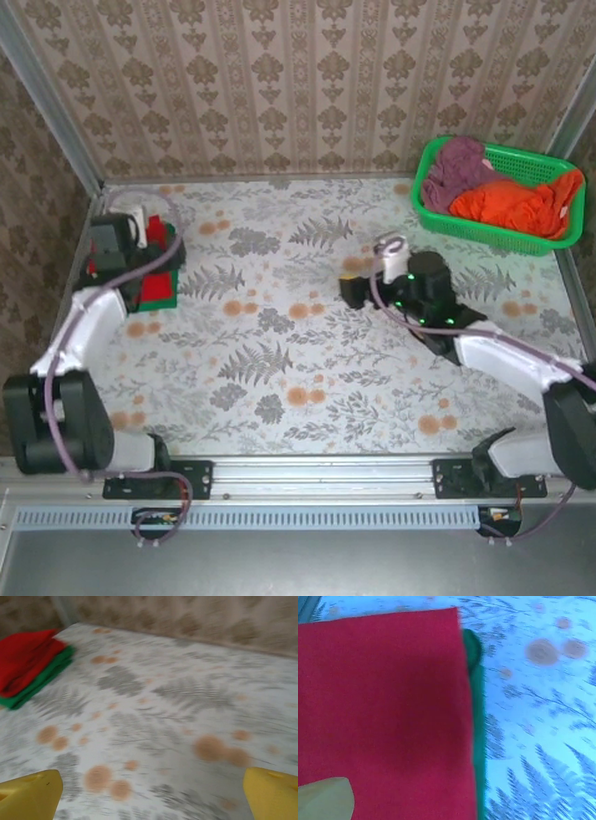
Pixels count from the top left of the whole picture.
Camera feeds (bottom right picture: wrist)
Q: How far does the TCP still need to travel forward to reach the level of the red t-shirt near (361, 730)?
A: about 103 mm
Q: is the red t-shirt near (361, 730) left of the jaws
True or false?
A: true
